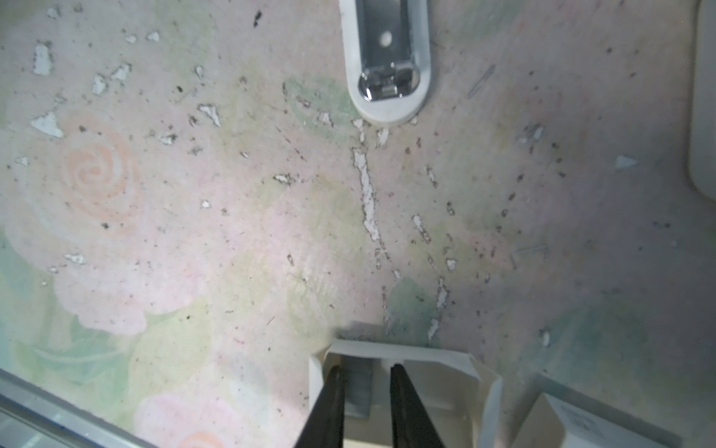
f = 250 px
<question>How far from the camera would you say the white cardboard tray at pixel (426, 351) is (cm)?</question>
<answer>approx. 9.7 cm</answer>
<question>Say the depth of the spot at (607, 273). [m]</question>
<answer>approx. 0.089 m</answer>
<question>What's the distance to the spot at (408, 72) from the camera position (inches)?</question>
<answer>approx. 3.1 in</answer>
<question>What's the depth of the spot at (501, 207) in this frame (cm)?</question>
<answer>approx. 9.1 cm</answer>
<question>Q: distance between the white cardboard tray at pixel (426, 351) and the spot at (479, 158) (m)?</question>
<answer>approx. 0.070 m</answer>
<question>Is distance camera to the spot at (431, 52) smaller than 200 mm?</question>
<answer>yes</answer>
